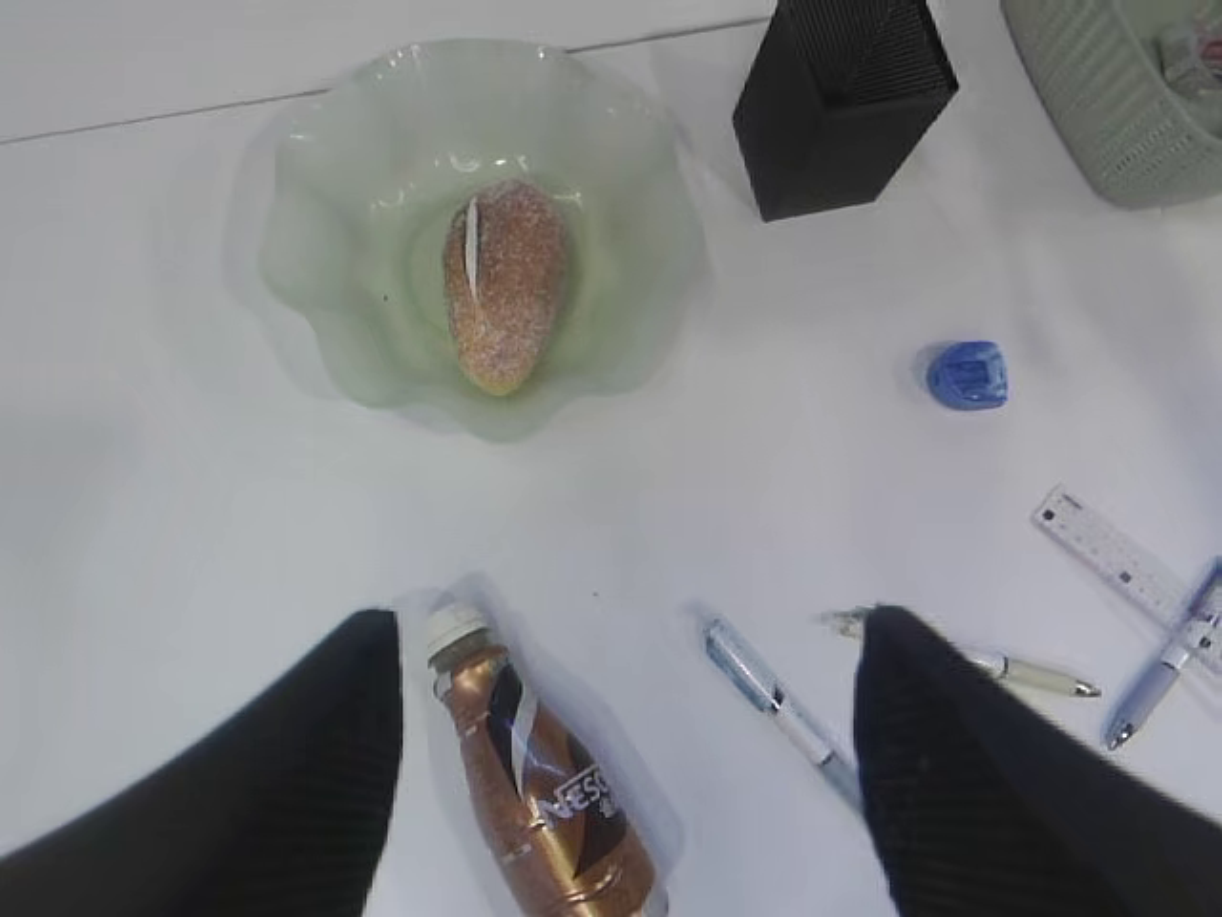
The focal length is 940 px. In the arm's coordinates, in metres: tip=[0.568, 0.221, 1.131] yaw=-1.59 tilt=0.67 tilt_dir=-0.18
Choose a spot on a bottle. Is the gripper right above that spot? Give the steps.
Bottle: pixel (554, 793)
Where the gripper would land: (530, 696)
Gap right in the image ≈ 0.011 m
Gap up in the image ≈ -0.040 m
Image right, in the arm's axes = (cos(yaw), sin(yaw)) = (cos(-1.59), sin(-1.59)) = (-0.019, -1.000)
Image up, in the arm's axes = (-sin(yaw), cos(yaw)) = (1.000, -0.019)
Move = gap right × image right + gap up × image up = 0.011 × (-0.019, -1.000) + (-0.040) × (1.000, -0.019) = (-0.040, -0.010) m
New position = tip + move = (0.568, 0.221) + (-0.040, -0.010) = (0.528, 0.211) m
Distance to move = √((-0.040)² + (-0.010)²) = 0.041 m
Lined up (within 0.02 m)? 0.041 ≥ 0.02, so no
